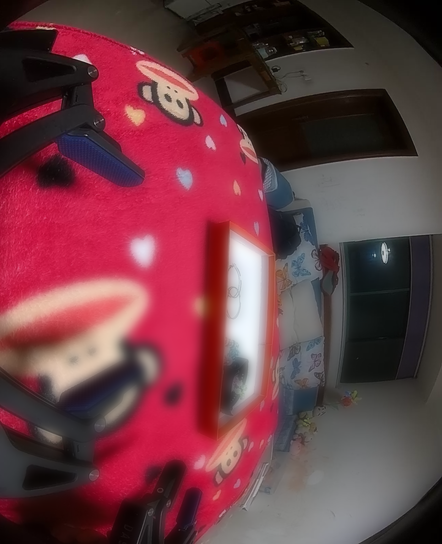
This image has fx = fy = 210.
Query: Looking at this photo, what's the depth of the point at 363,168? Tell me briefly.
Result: The point at 363,168 sits about 1.39 m away.
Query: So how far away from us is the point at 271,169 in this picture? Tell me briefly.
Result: Maybe 1.19 m.
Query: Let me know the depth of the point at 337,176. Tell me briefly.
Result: That's 1.57 m.
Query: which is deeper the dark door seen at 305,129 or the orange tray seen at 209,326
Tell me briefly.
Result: The farther one is the dark door.
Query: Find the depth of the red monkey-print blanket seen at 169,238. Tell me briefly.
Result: Roughly 0.22 m.
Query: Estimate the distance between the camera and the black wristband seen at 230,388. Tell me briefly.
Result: It's 0.27 m away.
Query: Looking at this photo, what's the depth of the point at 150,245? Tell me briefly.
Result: Somewhere near 0.20 m.
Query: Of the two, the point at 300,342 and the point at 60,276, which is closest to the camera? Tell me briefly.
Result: Pretty sure it's the point at 60,276.
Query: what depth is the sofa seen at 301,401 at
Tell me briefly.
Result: Estimated at 1.87 m.
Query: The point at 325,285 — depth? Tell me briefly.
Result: Close to 1.78 m.
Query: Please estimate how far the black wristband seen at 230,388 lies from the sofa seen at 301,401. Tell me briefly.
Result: The distance is about 2.32 m.
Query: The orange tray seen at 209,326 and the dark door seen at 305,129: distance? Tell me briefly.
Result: roughly 2.47 m
